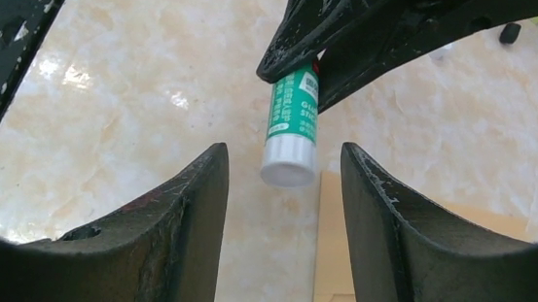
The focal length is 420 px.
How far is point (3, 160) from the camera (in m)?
0.263
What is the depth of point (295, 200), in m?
0.328
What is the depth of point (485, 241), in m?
0.070
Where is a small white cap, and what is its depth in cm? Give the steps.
Location: (288, 167)
Opposite edges: (264, 161), (315, 161)
Apparent size = 315 - 264 = 51 px
True size ≈ 1.8 cm
Depth = focal length * true size / apparent size = 420 * 1.8 / 51 = 14.8 cm
